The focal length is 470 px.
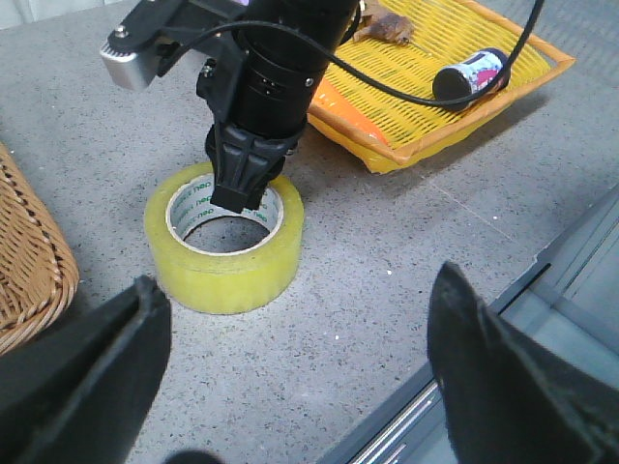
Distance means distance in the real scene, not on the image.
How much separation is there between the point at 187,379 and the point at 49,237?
122 millimetres

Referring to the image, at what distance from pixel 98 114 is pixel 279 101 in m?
0.29

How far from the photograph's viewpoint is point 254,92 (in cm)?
27.4

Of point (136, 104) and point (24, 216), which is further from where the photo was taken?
point (136, 104)

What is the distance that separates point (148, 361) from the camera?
9.5 cm

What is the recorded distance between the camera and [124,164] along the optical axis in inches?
17.28

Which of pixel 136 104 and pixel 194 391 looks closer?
pixel 194 391

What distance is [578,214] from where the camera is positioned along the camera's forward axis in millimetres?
429

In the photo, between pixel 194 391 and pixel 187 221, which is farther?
pixel 187 221

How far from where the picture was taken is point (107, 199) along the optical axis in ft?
1.33

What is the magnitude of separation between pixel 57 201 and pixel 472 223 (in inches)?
13.93

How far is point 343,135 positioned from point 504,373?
32.7cm

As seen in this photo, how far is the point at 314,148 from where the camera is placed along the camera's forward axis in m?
0.47

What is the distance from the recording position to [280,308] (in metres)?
0.34

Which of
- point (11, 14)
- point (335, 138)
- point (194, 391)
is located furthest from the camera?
point (11, 14)

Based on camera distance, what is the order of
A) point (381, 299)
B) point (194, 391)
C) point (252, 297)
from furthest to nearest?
point (381, 299) > point (252, 297) > point (194, 391)

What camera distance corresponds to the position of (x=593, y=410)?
0.07m

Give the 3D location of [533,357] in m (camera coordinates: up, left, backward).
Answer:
(-0.024, -0.036, -0.077)

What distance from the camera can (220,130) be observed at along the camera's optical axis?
285 millimetres

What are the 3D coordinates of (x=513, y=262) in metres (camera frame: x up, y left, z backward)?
(-0.042, -0.163, -0.384)

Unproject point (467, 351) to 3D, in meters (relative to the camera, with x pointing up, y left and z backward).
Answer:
(-0.027, -0.030, -0.091)

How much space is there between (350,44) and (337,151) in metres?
0.21

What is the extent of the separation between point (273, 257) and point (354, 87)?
11.57 inches
